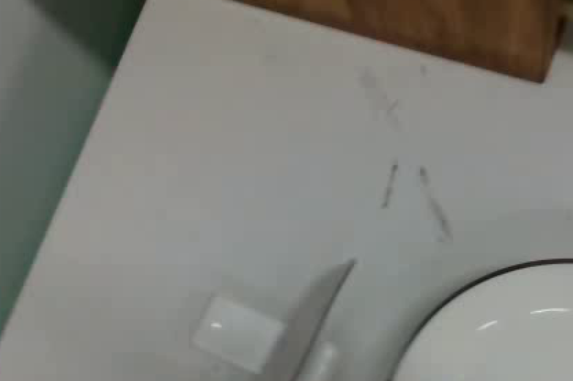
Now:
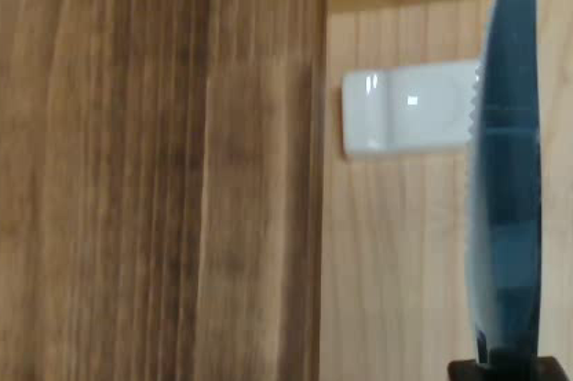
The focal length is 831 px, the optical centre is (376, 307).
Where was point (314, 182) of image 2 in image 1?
out of view
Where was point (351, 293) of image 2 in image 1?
out of view
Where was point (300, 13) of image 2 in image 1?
out of view
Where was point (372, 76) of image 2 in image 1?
out of view
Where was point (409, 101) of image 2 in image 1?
out of view
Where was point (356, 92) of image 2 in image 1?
out of view
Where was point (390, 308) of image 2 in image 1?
out of view
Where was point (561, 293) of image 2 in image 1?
out of view
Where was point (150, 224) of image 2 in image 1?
out of view
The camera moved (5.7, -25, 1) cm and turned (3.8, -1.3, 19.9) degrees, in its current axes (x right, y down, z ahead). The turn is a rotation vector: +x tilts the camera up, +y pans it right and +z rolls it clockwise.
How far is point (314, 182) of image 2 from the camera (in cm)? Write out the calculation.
Same point in image 1: out of view, so can't triangulate
Estimated depth ≈ 34.7 cm
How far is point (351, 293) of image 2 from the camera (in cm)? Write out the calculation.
Same point in image 1: out of view, so can't triangulate
Estimated depth ≈ 44.3 cm
